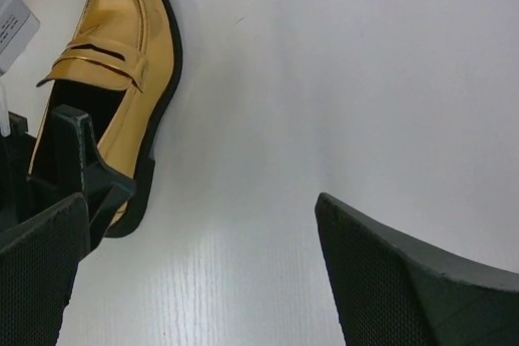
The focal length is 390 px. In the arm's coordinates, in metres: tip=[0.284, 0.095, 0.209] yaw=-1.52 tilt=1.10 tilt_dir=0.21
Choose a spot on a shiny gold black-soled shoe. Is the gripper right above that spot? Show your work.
Shiny gold black-soled shoe: pixel (117, 72)
Going straight down, the gripper lands at: (272, 216)
Offset right in the image: about -0.109 m
Offset up in the image: about 0.116 m
Image right, in the arm's axes = (cos(yaw), sin(yaw)) = (cos(-1.52), sin(-1.52)) = (0.051, -0.999)
Image up, in the arm's axes = (-sin(yaw), cos(yaw)) = (0.999, 0.051)
Move = offset right * image right + offset up * image up = -0.109 * (0.051, -0.999) + 0.116 * (0.999, 0.051) = (0.110, 0.115) m
Goal = tip + move = (0.284, 0.095) + (0.110, 0.115) = (0.394, 0.210) m
Distance to move = sqrt(0.110^2 + 0.115^2) = 0.159 m
Lined up (within 0.02 m)? 0.159 >= 0.02, so no
